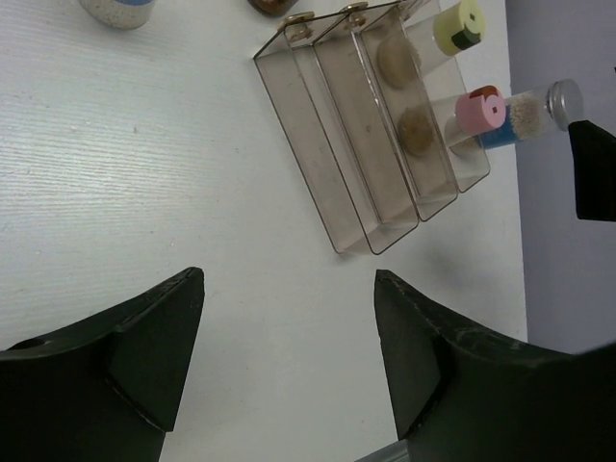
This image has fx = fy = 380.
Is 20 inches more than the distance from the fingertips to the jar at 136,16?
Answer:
yes
